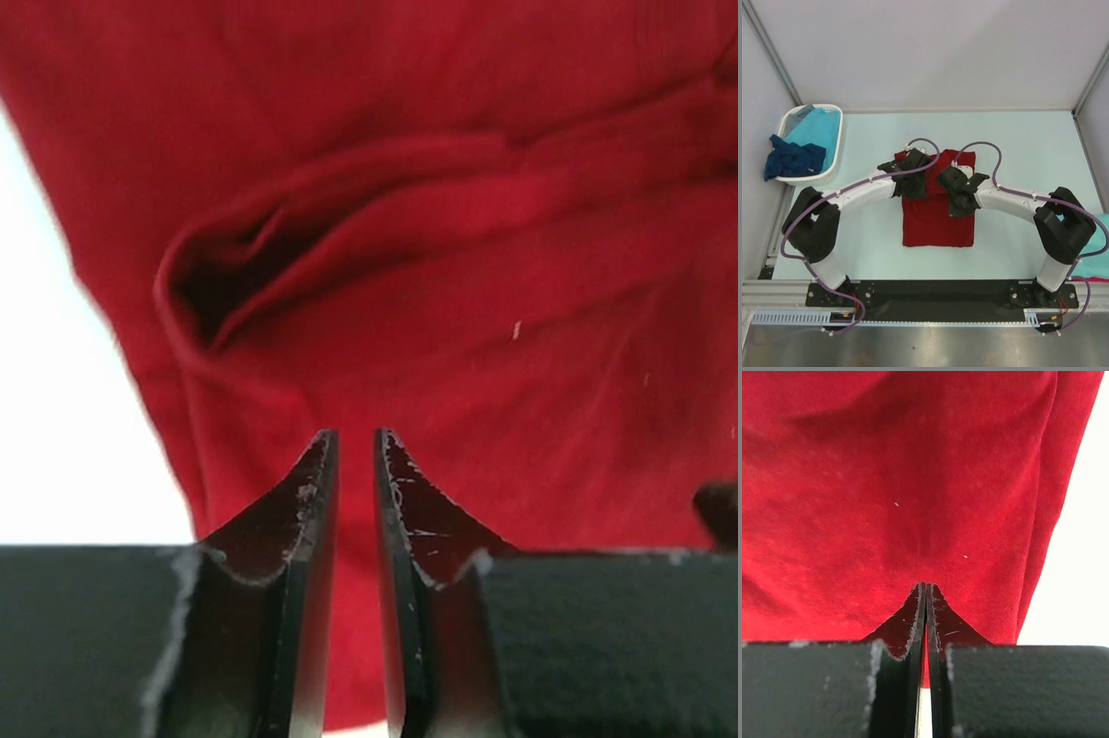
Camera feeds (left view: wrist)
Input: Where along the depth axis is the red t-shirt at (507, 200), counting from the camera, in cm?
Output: 17.9 cm
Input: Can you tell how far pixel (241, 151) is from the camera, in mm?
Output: 170 mm
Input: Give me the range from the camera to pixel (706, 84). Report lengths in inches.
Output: 7.2 in
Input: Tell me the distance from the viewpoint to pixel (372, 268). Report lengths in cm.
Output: 18.1 cm
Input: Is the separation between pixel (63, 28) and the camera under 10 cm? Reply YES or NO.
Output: NO
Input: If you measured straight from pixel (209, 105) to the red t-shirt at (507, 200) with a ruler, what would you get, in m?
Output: 0.090 m
